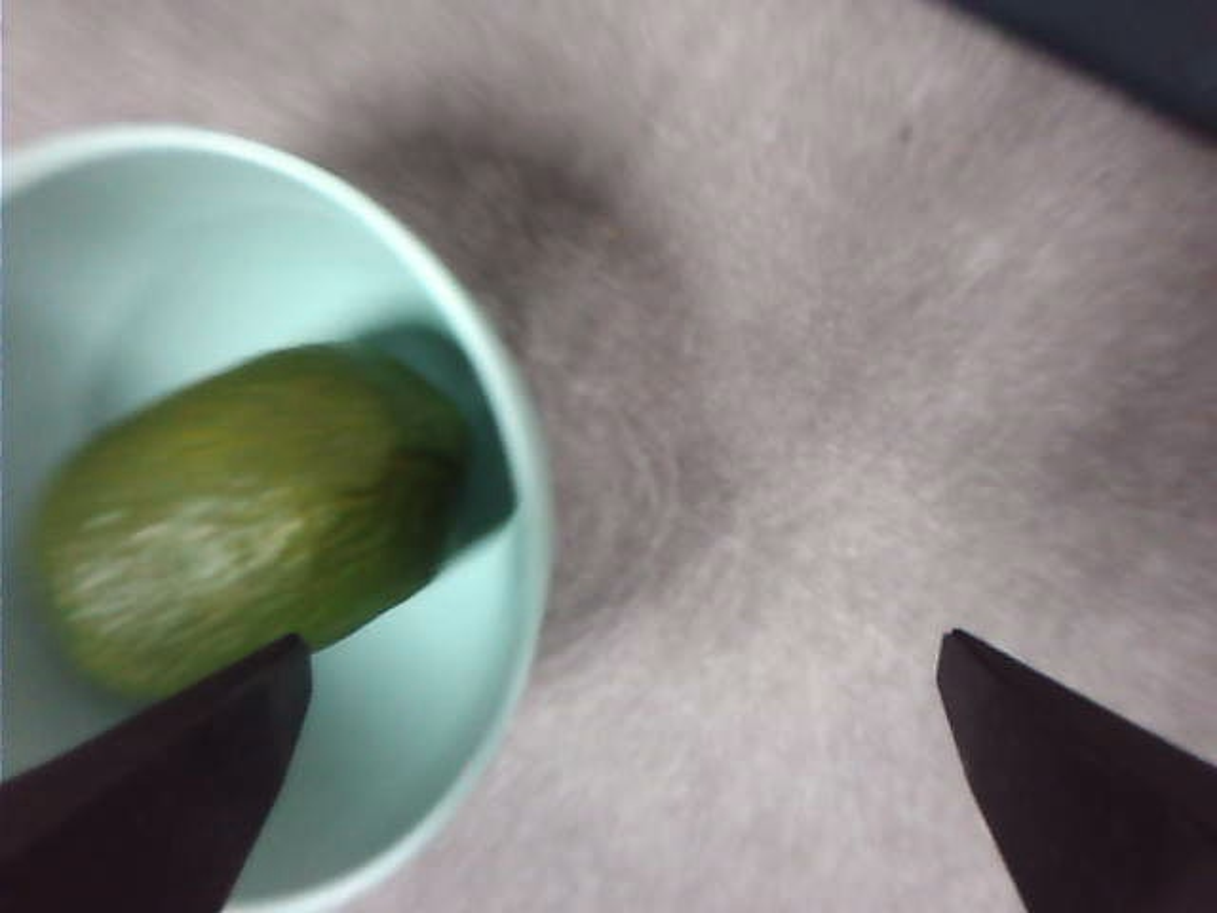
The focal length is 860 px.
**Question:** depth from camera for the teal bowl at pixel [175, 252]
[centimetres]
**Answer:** 15.3 cm

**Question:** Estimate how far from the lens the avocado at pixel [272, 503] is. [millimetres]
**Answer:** 129 mm

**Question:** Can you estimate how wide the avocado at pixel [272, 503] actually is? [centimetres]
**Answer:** 4.5 cm

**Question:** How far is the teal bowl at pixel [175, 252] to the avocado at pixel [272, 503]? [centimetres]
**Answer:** 5.6 cm

